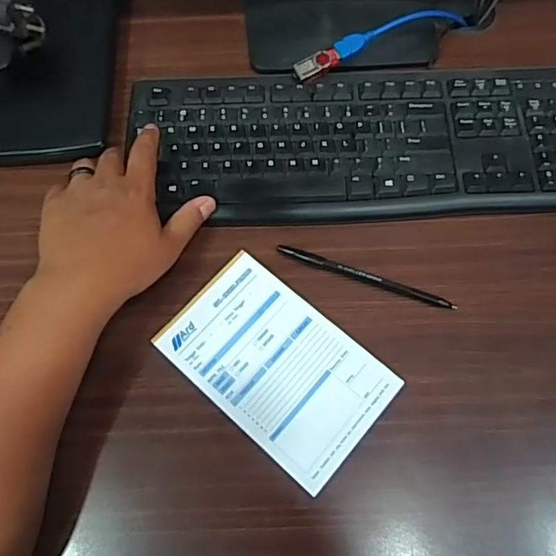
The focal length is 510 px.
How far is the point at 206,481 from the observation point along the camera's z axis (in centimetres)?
39.6

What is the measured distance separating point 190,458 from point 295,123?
0.30m

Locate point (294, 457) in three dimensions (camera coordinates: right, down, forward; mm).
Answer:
(12, 129, 366)

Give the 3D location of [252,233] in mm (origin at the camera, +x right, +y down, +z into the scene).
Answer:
(-22, -38, 438)

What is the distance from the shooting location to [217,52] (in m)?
0.53

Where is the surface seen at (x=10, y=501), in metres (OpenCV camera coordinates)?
(-0.162, 0.135, 0.309)

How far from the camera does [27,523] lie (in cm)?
33.0

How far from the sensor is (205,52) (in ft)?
1.73

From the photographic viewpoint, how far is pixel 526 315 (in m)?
0.42

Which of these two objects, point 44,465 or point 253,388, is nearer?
point 44,465

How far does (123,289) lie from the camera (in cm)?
36.4

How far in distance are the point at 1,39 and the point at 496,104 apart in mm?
454

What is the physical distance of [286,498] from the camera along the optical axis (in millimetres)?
396

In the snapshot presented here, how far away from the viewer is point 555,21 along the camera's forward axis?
533mm

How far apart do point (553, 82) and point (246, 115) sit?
0.949 feet

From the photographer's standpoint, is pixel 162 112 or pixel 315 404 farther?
pixel 162 112

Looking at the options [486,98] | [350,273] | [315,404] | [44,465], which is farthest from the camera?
[486,98]

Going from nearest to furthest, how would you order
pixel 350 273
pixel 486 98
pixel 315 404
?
pixel 315 404, pixel 350 273, pixel 486 98

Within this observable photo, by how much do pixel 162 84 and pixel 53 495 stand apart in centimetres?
36.2

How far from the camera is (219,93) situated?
47.8 centimetres

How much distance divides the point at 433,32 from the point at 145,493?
1.665ft

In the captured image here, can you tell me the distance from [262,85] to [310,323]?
0.23 metres

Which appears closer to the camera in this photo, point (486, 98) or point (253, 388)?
point (253, 388)
